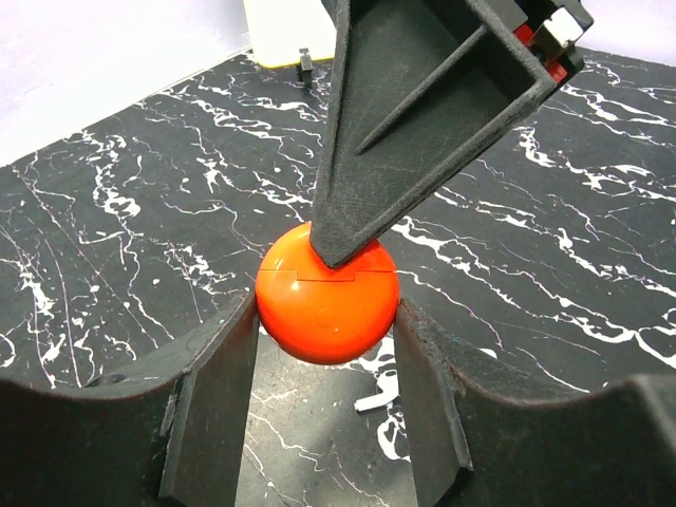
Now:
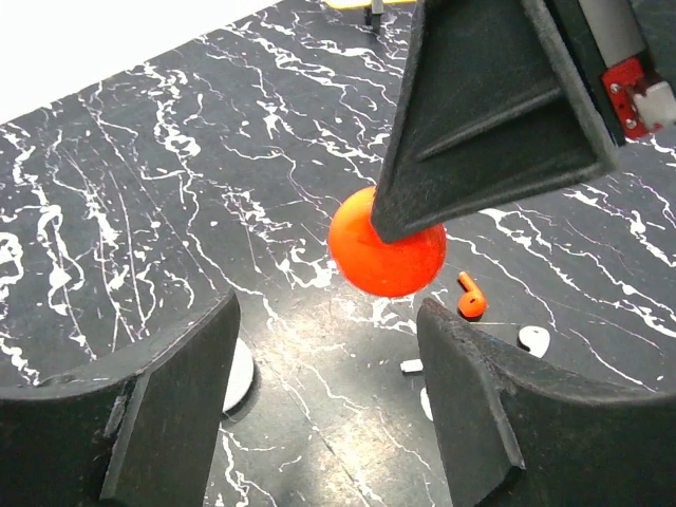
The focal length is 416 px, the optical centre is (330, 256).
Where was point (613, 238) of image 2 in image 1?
[544, 255]
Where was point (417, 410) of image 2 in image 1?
[375, 449]
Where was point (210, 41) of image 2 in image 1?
[149, 106]
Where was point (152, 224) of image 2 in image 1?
[91, 288]
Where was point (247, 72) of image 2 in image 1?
[186, 132]
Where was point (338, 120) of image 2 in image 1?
[277, 170]
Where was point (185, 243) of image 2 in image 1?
[126, 304]
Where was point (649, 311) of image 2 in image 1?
[586, 320]
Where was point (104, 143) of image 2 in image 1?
[39, 211]
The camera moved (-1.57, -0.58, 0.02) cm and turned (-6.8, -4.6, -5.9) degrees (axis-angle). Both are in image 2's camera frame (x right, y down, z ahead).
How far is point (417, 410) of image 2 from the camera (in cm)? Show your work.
Match in image 1: (375, 449)
Lens distortion: small
With the camera's turn undone = (375, 449) rotated by (6.8, 4.6, 5.9) degrees = (389, 399)
Shift in x = 389 - 417 = -28 px
Pixels from centre = 389 - 330 = 59 px
Depth = (focal length · move right - pixels from centre · move ahead) / shift = (416 · (-1.57) - 59 · 0.02) / (-28) = (-653.12 - 1.18) / (-28) = -654.3 / (-28) = 23.4 cm
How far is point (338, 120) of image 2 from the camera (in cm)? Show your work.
Match in image 1: (277, 170)
Lens distortion: small
With the camera's turn undone = (277, 170) rotated by (6.8, 4.6, 5.9) degrees = (321, 114)
Shift in x = 321 - 338 = -17 px
Pixels from centre = 321 - 330 = -9 px
Depth = (focal length · move right - pixels from centre · move ahead) / shift = (416 · (-1.57) - (-9) · 0.02) / (-17) = (-653.12 - (-0.18)) / (-17) = -652.94 / (-17) = 38.4 cm
